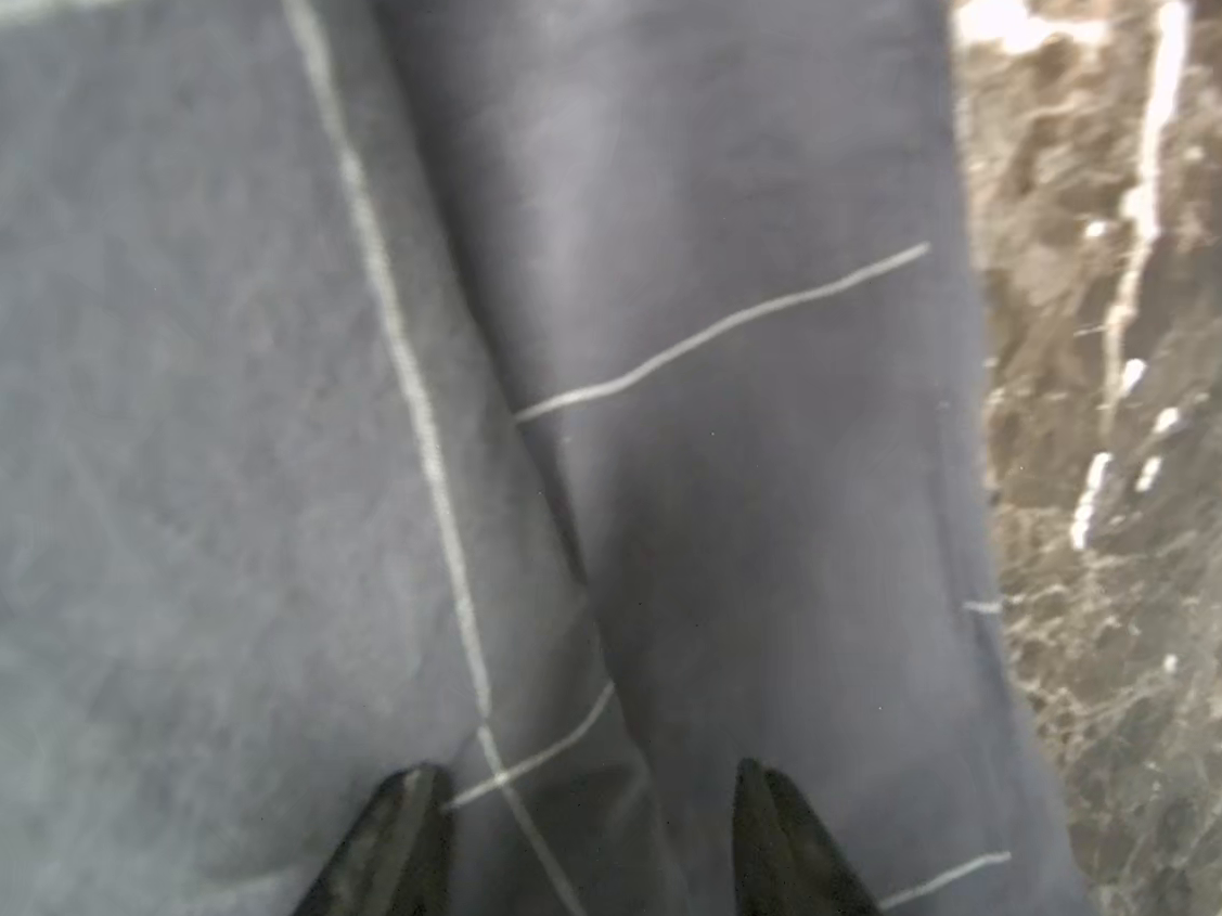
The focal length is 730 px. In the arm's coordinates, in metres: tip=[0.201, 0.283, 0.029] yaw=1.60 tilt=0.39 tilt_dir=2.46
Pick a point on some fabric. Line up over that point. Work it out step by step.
Fabric: pixel (548, 300)
Where the gripper would land: (576, 780)
Gap right in the image ≈ -0.001 m
Gap up in the image ≈ 0.060 m
Image right, in the arm's axes = (cos(yaw), sin(yaw)) = (cos(1.60), sin(1.60)) = (-0.029, 1.000)
Image up, in the arm's axes = (-sin(yaw), cos(yaw)) = (-1.000, -0.029)
Move = gap right × image right + gap up × image up = -0.001 × (-0.029, 1.000) + 0.060 × (-1.000, -0.029) = (-0.060, -0.003) m
Goal = tip + move = (0.201, 0.283) + (-0.060, -0.003) = (0.141, 0.280) m
Length of the move = √((-0.060)² + (-0.003)²) = 0.060 m
Lined up before moving (within 0.02 m)? 0.060 ≥ 0.02, so no
